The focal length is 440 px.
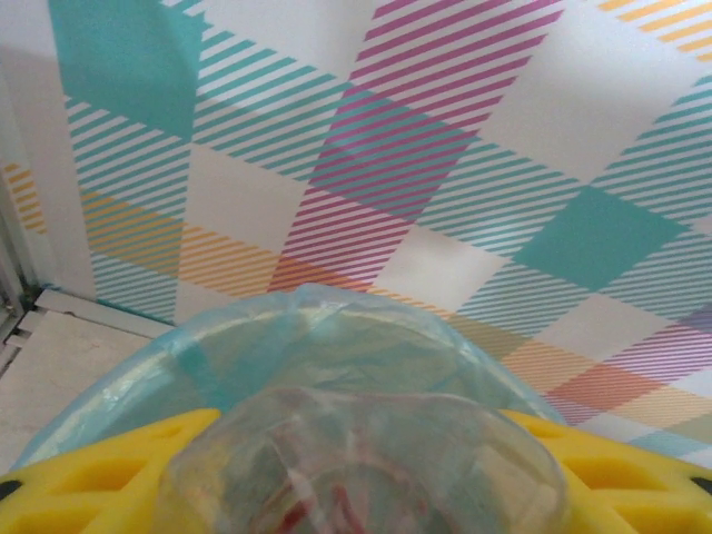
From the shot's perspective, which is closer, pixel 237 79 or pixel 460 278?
pixel 237 79

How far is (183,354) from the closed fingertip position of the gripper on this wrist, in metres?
0.118

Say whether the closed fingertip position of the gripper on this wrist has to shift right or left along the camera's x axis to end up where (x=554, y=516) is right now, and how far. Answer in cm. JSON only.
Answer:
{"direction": "right", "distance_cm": 2.8}

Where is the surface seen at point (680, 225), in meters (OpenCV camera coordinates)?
(0.236, -0.031, 0.309)

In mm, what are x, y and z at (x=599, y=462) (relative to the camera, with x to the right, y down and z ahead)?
(40, 31, 70)

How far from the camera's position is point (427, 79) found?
25.3 centimetres

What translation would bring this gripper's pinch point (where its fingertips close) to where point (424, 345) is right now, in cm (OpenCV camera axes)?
(3.8, 0.5, 13.3)

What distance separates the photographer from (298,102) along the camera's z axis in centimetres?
27.6

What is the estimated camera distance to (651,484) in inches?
2.45

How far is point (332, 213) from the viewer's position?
0.344 meters

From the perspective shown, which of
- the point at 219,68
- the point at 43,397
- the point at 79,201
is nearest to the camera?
the point at 219,68

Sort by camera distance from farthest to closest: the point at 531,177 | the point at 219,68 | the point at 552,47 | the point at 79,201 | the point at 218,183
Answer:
the point at 79,201
the point at 218,183
the point at 531,177
the point at 219,68
the point at 552,47

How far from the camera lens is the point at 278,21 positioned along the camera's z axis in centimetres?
23.9

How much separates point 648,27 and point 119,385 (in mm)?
299

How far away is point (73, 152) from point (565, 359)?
49.4 cm

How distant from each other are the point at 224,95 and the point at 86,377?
12.62 inches

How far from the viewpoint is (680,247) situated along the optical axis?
1.064ft

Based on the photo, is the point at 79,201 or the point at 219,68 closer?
the point at 219,68

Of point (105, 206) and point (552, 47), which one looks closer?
point (552, 47)

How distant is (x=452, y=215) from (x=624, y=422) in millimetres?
421

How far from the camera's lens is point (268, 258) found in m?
0.396

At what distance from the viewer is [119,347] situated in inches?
17.90

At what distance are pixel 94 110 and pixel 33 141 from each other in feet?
0.228

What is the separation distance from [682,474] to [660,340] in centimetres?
43.4

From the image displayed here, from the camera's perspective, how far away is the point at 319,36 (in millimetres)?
243

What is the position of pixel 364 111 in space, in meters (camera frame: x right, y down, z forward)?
(0.009, -0.098, 0.274)

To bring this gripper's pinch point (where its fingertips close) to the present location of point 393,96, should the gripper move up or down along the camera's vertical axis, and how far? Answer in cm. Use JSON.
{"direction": "up", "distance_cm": 14.0}
